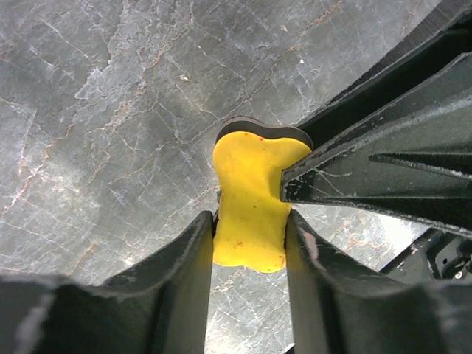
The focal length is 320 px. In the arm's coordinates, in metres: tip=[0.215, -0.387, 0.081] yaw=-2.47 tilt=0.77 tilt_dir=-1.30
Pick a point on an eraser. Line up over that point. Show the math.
Eraser: at (250, 195)
Where the gripper would land: (249, 217)
Error right in the image ≈ -0.007 m
Error up in the image ≈ 0.016 m
Image right, in the arm's axes = (cos(yaw), sin(yaw)) = (cos(-2.47), sin(-2.47)) = (-0.783, -0.622)
Image up, in the arm's axes = (-sin(yaw), cos(yaw)) = (0.622, -0.783)
Move = error right · image right + error up · image up = -0.007 · (-0.783, -0.622) + 0.016 · (0.622, -0.783) = (0.015, -0.008) m
Target = tip + move = (0.215, -0.387) + (0.015, -0.008) = (0.230, -0.395) m
Distance to move = √(0.015² + (-0.008)²) = 0.017 m
Already lined up (within 0.02 m)? 0.017 < 0.02, so yes
